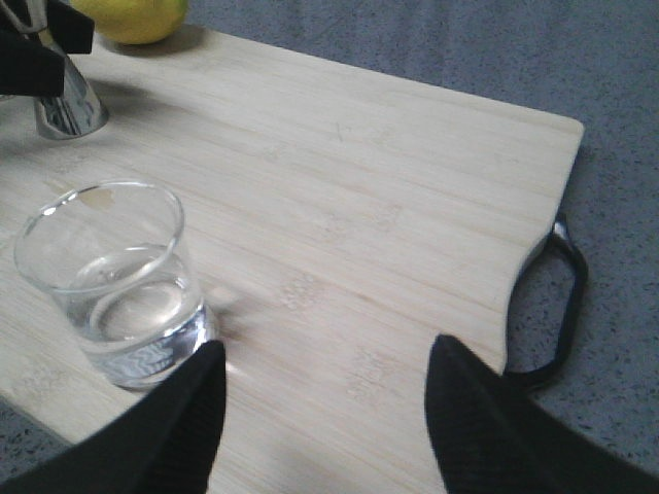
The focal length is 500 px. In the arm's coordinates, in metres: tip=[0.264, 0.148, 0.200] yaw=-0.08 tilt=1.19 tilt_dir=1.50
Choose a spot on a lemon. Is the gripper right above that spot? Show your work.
Lemon: at (127, 21)
Spot straight below the gripper: (344, 482)
Offset right in the picture: about -0.131 m
Offset up in the picture: about 0.285 m
Picture right, in the arm's axes = (cos(yaw), sin(yaw)) = (cos(-0.08), sin(-0.08)) = (0.997, -0.080)
Picture up, in the arm's axes = (-sin(yaw), cos(yaw)) = (0.080, 0.997)
Move = offset right * picture right + offset up * picture up = -0.131 * (0.997, -0.080) + 0.285 * (0.080, 0.997) = (-0.108, 0.295) m
Goal = tip + move = (0.264, 0.148) + (-0.108, 0.295) = (0.156, 0.443) m
Distance to move = sqrt((-0.108)^2 + 0.295^2) = 0.314 m
Lined up (within 0.02 m)? 0.314 >= 0.02, so no
